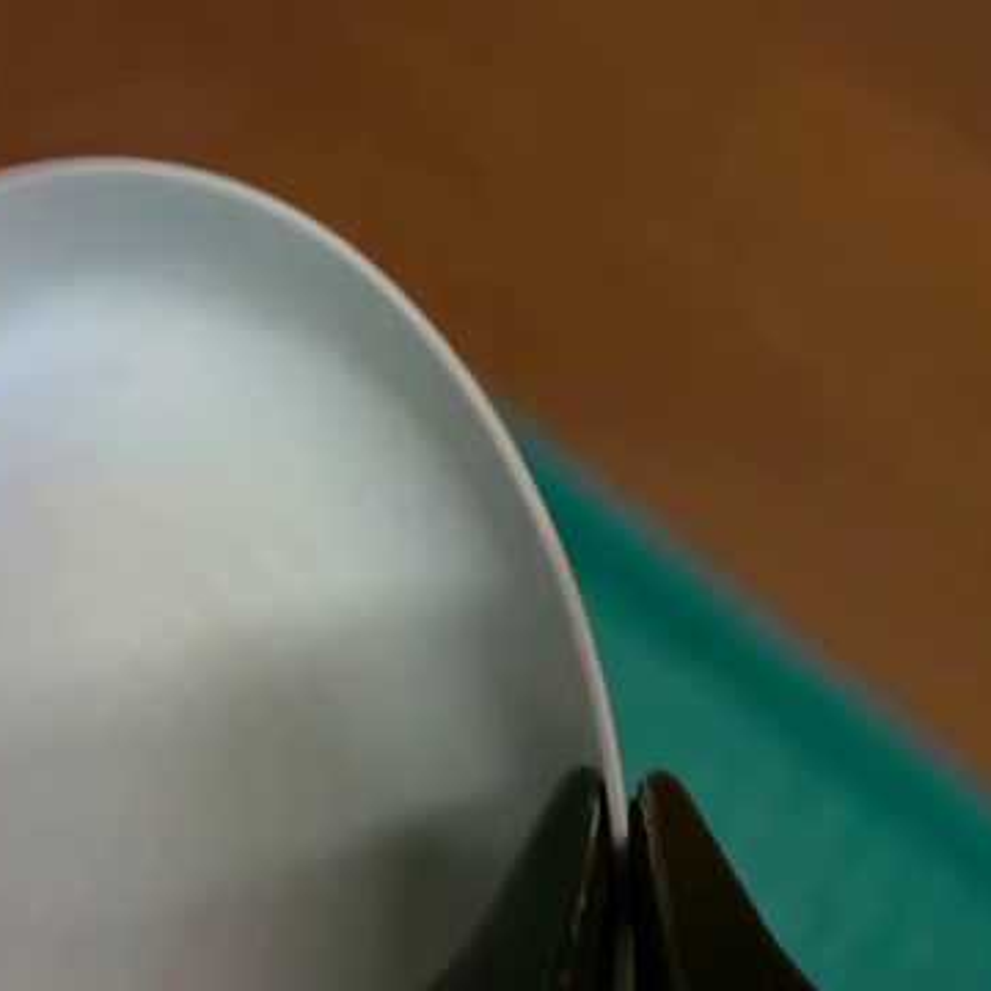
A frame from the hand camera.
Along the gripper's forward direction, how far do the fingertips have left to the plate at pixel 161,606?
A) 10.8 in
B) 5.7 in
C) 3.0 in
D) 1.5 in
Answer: D
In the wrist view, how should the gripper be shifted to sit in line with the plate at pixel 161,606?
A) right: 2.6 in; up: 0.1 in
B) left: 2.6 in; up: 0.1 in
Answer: B
